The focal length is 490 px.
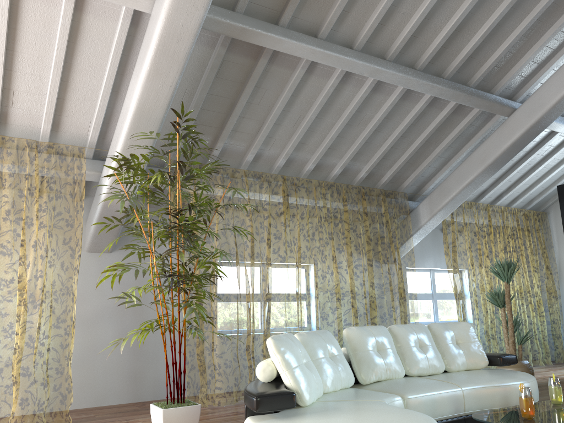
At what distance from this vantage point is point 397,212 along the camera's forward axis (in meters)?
11.6

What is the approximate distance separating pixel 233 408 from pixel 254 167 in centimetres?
271

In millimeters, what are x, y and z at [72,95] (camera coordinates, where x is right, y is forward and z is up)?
(-1905, 4451, 1062)

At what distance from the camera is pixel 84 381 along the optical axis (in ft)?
17.0

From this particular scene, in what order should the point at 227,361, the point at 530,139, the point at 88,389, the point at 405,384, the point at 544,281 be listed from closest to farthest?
the point at 405,384, the point at 88,389, the point at 530,139, the point at 227,361, the point at 544,281

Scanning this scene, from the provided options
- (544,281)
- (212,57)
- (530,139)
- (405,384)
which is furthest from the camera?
(544,281)

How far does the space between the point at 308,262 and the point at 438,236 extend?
3.09m

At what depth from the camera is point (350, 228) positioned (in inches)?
458

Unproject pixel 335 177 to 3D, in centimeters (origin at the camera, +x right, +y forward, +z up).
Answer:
(69, 638, 45)

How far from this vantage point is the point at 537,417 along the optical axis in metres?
2.73

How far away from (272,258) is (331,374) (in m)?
7.61

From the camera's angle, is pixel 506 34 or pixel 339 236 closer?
pixel 506 34

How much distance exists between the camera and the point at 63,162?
1095 cm

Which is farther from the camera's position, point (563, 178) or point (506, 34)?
point (563, 178)

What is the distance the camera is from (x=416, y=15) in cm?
467

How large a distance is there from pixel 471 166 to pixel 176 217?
4.21 metres

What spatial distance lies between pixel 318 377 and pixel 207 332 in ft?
24.9

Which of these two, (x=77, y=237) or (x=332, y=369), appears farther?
(x=77, y=237)

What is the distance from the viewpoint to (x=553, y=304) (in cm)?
1899

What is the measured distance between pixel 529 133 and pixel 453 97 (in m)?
1.14

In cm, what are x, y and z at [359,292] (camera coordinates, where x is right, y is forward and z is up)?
(177, 1111, -185)

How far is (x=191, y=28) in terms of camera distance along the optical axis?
3.58 meters

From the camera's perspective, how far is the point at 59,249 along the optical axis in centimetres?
1071
